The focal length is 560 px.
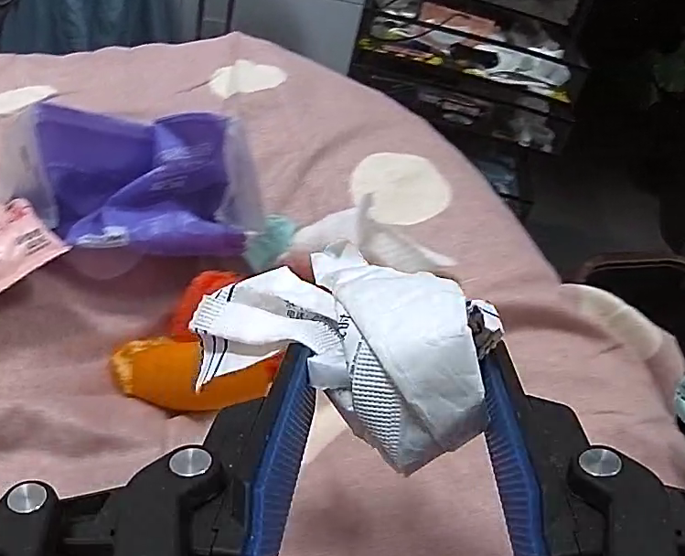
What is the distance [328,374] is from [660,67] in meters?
2.224

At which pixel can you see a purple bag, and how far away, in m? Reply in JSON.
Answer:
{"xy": [141, 178], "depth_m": 0.276}

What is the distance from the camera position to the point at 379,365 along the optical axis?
0.117 metres

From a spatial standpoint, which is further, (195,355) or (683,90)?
(683,90)

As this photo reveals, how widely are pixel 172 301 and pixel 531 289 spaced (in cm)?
19.5

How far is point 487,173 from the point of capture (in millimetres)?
877

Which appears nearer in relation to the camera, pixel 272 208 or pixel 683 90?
pixel 272 208

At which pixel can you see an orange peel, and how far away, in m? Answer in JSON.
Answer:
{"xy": [177, 379], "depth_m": 0.241}

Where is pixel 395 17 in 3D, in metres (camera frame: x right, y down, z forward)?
(0.072, -0.376, 0.752)

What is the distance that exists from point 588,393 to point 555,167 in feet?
7.018

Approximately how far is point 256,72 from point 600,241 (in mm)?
1646

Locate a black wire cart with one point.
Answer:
(488,41)

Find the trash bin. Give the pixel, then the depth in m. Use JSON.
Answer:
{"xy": [653, 265], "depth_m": 0.460}

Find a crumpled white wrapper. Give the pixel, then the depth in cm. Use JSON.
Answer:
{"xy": [397, 334], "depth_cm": 11.8}

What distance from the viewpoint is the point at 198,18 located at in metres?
1.258

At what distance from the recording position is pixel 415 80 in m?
0.742

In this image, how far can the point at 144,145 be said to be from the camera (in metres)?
0.279

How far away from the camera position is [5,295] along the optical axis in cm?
25.1

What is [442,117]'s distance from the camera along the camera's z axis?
2.426 ft

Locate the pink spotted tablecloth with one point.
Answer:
[31, 471]

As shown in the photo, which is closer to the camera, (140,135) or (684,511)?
(684,511)

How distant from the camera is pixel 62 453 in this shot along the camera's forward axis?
0.627ft

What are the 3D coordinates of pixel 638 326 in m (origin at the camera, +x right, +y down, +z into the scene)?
(0.169, 0.032, 0.292)
